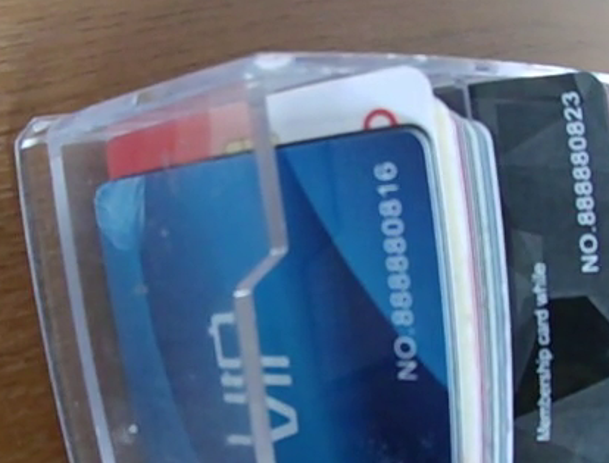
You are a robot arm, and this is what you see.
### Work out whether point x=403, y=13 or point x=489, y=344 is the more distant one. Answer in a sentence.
Measured from the camera, the farther of point x=403, y=13 and point x=489, y=344 is point x=403, y=13.

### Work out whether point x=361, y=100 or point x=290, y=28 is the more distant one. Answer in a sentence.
Measured from the camera, the farther of point x=361, y=100 and point x=290, y=28 is point x=290, y=28.

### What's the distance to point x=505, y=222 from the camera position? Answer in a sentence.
The picture puts point x=505, y=222 at a depth of 3.3 in.

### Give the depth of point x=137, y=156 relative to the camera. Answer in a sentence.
The picture puts point x=137, y=156 at a depth of 3.3 in.

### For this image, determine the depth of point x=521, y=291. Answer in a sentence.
From the lens, point x=521, y=291 is about 3.3 in away.

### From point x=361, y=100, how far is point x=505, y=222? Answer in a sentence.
Measured point to point, point x=361, y=100 and point x=505, y=222 are 1.1 in apart.

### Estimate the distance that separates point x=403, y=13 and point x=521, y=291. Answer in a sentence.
The real-world distance between point x=403, y=13 and point x=521, y=291 is approximately 3.7 in.

